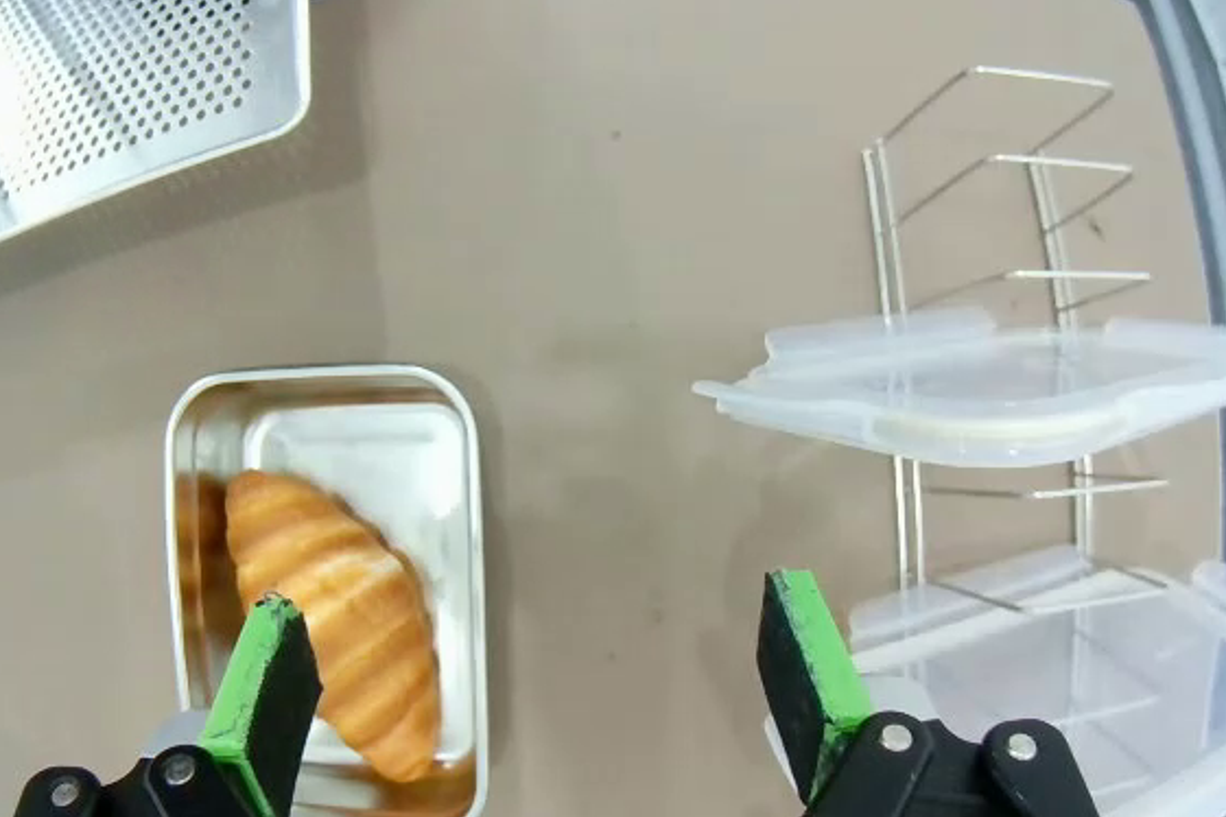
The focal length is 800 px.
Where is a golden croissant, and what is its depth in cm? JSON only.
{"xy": [296, 540], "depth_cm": 30.6}
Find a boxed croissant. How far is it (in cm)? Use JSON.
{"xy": [320, 481], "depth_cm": 34.1}
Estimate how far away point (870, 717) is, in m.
0.091
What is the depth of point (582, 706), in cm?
33.2
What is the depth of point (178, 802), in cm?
7.9
